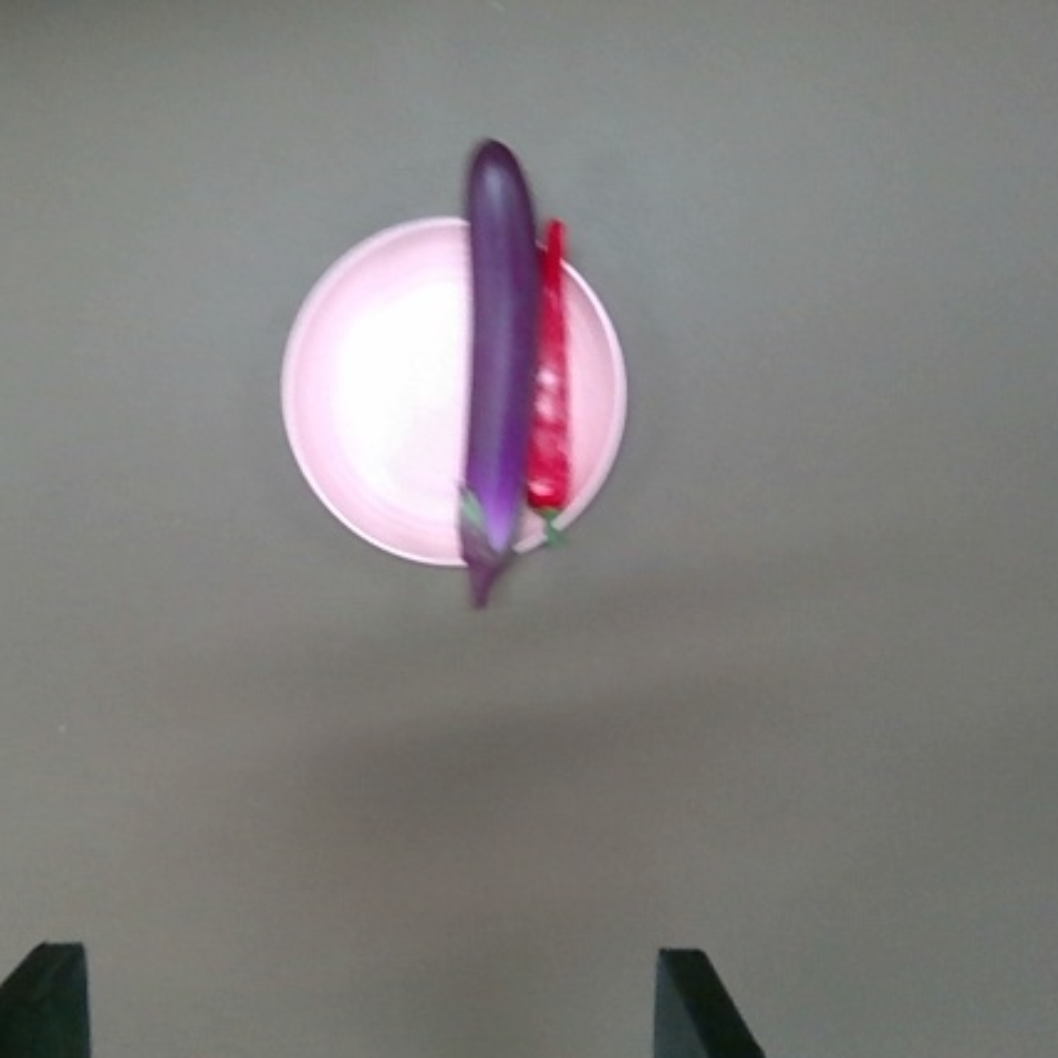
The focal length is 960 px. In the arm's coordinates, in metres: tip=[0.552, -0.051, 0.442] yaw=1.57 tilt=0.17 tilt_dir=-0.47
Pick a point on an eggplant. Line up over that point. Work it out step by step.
Eggplant: at (499, 372)
Spot straight below the gripper: (471, 548)
Gap right in the picture ≈ 0.017 m
Gap up in the picture ≈ 0.098 m
Picture right, in the arm's axes = (cos(yaw), sin(yaw)) = (cos(1.57), sin(1.57)) = (0.001, 1.000)
Picture up, in the arm's axes = (-sin(yaw), cos(yaw)) = (-1.000, 0.001)
Move = gap right · picture right + gap up · picture up = 0.017 · (0.001, 1.000) + 0.098 · (-1.000, 0.001) = (-0.098, 0.017) m
New position = tip + move = (0.552, -0.051) + (-0.098, 0.017) = (0.454, -0.034) m
Length of the move = √((-0.098)² + 0.017²) = 0.099 m
Lined up already (within 0.02 m)? 0.099 ≥ 0.02, so no
